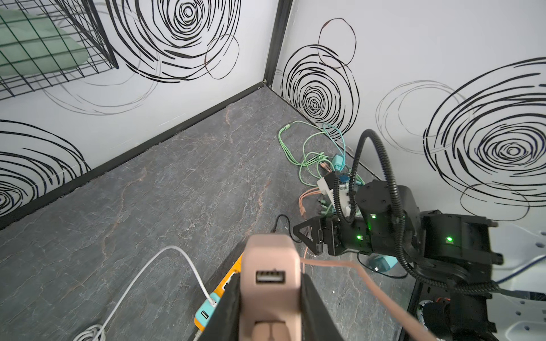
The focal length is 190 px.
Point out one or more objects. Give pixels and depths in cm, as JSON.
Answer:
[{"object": "small pink plastic charger plug", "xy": [270, 256], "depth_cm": 7.8}]

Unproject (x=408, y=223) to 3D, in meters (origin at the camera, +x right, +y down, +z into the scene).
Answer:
(0.181, 0.061, 0.250)

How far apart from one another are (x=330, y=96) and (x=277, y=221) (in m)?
0.438

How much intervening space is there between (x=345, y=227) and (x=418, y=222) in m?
0.110

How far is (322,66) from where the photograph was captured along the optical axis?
61.1 cm

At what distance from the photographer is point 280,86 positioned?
2.513 ft

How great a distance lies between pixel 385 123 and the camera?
574mm

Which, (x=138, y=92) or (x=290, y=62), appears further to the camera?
(x=290, y=62)

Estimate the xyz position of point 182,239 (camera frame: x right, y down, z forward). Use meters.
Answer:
(-0.189, 0.132, 0.408)

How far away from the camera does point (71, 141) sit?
0.396 meters

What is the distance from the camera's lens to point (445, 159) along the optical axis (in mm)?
517

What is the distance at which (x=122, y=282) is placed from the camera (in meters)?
0.352

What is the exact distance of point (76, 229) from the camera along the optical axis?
37.5cm

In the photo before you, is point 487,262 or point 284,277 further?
point 487,262

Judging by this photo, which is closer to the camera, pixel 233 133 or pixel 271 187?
pixel 271 187

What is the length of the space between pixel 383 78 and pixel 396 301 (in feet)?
1.724

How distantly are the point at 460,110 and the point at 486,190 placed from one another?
218 millimetres

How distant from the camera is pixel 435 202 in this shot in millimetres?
592
